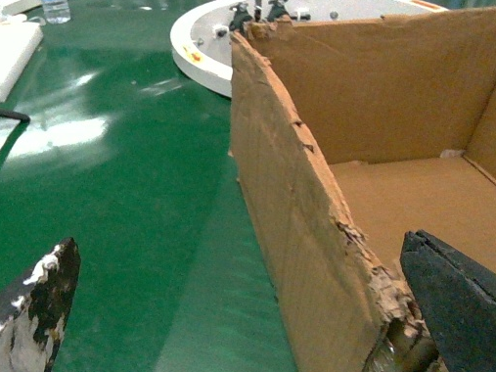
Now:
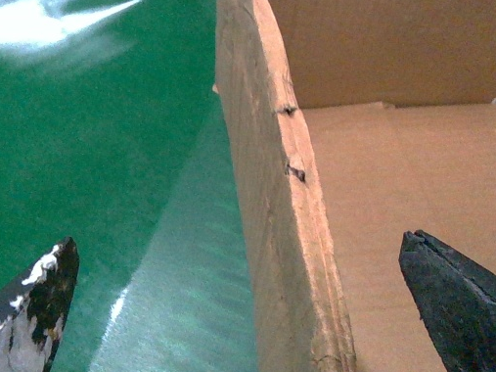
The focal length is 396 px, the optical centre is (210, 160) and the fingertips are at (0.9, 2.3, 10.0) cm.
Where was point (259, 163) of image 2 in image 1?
[280, 168]
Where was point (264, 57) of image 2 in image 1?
[279, 101]
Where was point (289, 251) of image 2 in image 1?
[313, 194]
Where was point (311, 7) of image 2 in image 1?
[297, 90]
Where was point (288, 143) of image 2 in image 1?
[300, 136]
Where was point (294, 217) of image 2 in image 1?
[312, 168]
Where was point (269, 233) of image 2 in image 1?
[293, 208]
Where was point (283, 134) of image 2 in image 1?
[297, 132]
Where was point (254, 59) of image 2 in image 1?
[270, 107]
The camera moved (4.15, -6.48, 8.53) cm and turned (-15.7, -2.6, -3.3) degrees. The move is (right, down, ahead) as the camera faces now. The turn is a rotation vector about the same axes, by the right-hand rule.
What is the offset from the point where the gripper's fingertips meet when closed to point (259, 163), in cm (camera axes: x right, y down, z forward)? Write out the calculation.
In image 1: (280, 168)
Lens distortion: small
Corrected for the turn = (280, 168) rotated by (15.7, 2.6, 3.3) degrees = (304, 62)
Disparity in y = 62 − 163 = -101 px
Pixels from centre = 62 − 160 = -98 px
Depth = (focal length × move down − pixels from centre × move ahead) / disparity = (396 × (-6.48) − (-98) × 8.53) / (-101) = (-2566.08 − (-835.94)) / (-101) = -1730.14 / (-101) = 17.1 cm
Right of the camera = (x − centre x) × depth / focal length = (259 − 210) × 17.1 / 396 = 2.1 cm
Down from the camera = (y − centre y) × depth / focal length = (163 − 160) × 17.1 / 396 = 0.1 cm
Offset = (right, down, depth) − fingertips = (2.1, 0.1, 17.1) − (0.9, 2.3, 10.0) = (1.2, -2.2, 7.1) cm
Is that point where the fingertips would close? no
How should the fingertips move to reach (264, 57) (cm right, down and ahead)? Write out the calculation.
In image 1: (279, 101)
Lens distortion: small
Corrected for the turn = (279, 101) rotated by (15.7, 2.6, 3.3) degrees = (311, -14)
Disparity in y = -14 − 57 = -71 px
Pixels from centre = -14 − 160 = -174 px
Depth = (focal length × move down − pixels from centre × move ahead) / disparity = (396 × (-6.48) − (-174) × 8.53) / (-71) = (-2566.08 − (-1484.22)) / (-71) = -1081.86 / (-71) = 15.2 cm
Right of the camera = (x − centre x) × depth / focal length = (264 − 210) × 15.2 / 396 = 2.1 cm
Down from the camera = (y − centre y) × depth / focal length = (57 − 160) × 15.2 / 396 = -4.0 cm
Offset = (right, down, depth) − fingertips = (2.1, -4.0, 15.2) − (0.9, 2.3, 10.0) = (1.2, -6.3, 5.2) cm
Is that point where the fingertips would close? no
